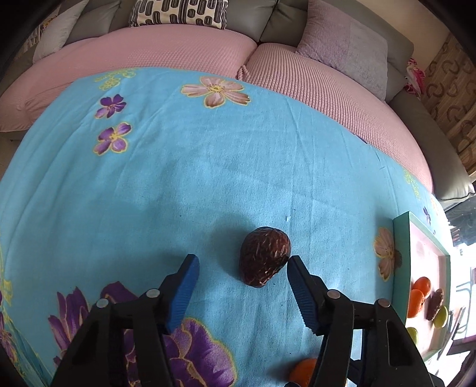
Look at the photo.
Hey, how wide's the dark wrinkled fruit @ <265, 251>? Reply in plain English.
I'd say 42 mm.
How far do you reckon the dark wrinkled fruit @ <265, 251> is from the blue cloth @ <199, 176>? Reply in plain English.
Estimated: 81 mm.
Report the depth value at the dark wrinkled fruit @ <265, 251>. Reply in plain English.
I'd estimate 114 mm.
